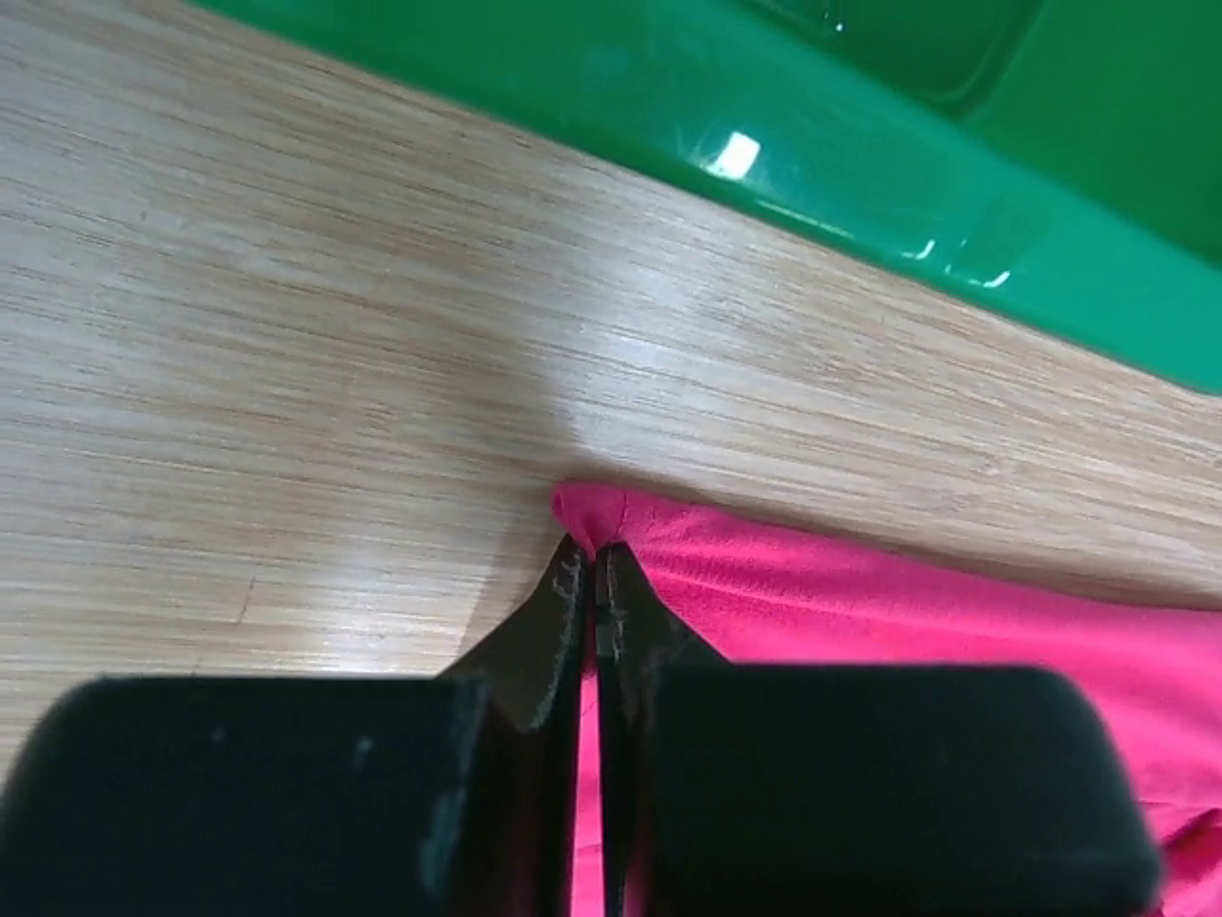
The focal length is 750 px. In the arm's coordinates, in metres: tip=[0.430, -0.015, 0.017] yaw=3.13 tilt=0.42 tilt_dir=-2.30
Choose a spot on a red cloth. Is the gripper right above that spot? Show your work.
Red cloth: pixel (770, 593)
Going straight down, the gripper lands at: (591, 544)
Error right in the picture ~ 0.040 m
Error up in the picture ~ -0.021 m
Picture right, in the arm's axes = (cos(yaw), sin(yaw)) = (cos(3.13), sin(3.13)) = (-1.000, 0.012)
Picture up, in the arm's axes = (-sin(yaw), cos(yaw)) = (-0.012, -1.000)
Move = error right * picture right + error up * picture up = 0.040 * (-1.000, 0.012) + (-0.021) * (-0.012, -1.000) = (-0.040, 0.021) m
Goal = tip + move = (0.430, -0.015) + (-0.040, 0.021) = (0.390, 0.006) m
Distance to move = sqrt((-0.040)**2 + 0.021**2) = 0.045 m
Lined up (within 0.02 m)? 0.045 >= 0.02, so no
